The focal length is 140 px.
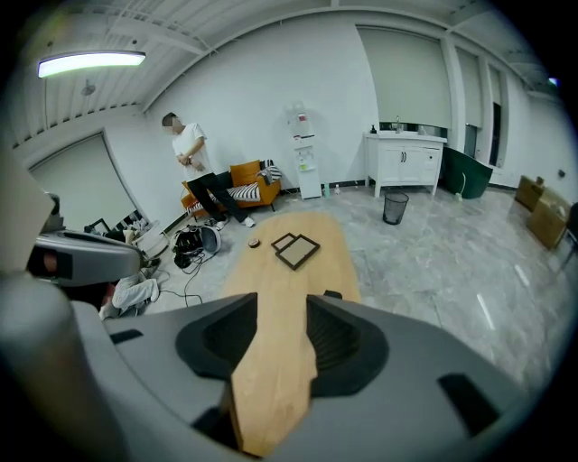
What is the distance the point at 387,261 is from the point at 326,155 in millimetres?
1579

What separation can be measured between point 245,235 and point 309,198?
41.09 inches

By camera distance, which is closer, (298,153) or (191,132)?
(191,132)

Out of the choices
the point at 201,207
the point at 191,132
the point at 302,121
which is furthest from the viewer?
the point at 201,207

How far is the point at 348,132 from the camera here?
1.470 m

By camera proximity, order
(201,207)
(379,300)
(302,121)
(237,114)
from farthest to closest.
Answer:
(201,207) → (237,114) → (302,121) → (379,300)

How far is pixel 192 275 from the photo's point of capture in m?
1.227

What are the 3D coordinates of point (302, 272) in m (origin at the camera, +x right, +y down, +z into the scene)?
(0.073, 0.141, 0.467)

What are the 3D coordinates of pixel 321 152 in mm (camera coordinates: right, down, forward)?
(558, -1123, 1716)

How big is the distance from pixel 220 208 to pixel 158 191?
5.403ft

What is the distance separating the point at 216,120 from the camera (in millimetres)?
1621

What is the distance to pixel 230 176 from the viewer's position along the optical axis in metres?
2.099

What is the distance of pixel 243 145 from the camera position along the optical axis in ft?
6.018

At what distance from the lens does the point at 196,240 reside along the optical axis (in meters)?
1.571

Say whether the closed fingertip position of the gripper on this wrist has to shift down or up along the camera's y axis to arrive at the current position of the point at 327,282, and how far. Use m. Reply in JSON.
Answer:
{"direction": "down", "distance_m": 0.108}

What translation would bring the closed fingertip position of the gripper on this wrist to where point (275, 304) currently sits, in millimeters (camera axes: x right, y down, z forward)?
(-15, 172, 293)

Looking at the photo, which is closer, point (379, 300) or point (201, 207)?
point (379, 300)

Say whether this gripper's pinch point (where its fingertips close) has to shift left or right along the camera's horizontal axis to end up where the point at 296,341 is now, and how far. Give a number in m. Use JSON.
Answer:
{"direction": "right", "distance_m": 0.045}

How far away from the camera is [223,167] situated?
6.898 feet

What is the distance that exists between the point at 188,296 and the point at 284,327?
1139 millimetres

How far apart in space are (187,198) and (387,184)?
10.091 feet

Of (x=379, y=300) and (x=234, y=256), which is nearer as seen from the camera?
(x=379, y=300)

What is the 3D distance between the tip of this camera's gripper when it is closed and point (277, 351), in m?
0.314

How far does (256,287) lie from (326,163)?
1.931 m

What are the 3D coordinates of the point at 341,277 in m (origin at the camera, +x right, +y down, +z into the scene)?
(0.194, 0.145, 0.411)

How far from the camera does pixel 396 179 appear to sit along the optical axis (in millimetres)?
1322

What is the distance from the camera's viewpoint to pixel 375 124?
1.322 metres
